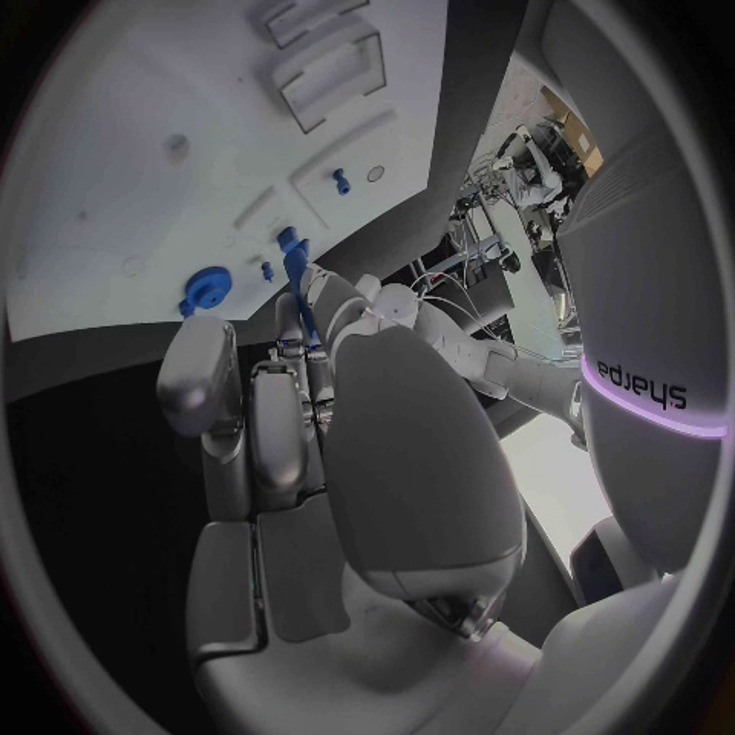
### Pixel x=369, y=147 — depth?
15.8cm.

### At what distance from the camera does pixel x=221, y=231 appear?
15.7cm.

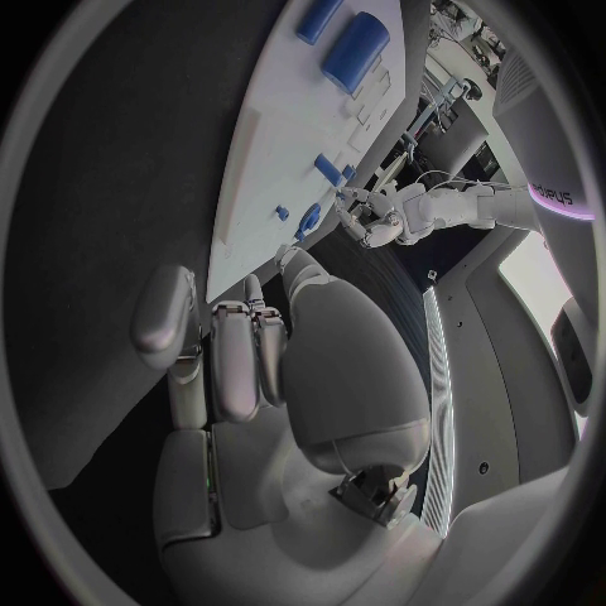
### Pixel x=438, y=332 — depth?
211.6cm.

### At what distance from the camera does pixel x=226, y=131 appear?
9.0cm.

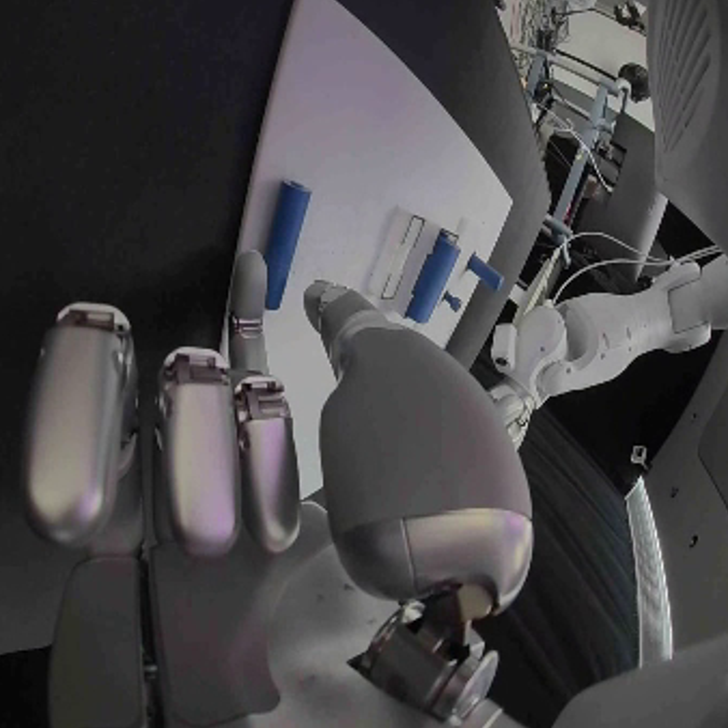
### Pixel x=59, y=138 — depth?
4.5cm.

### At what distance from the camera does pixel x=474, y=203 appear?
28.3cm.

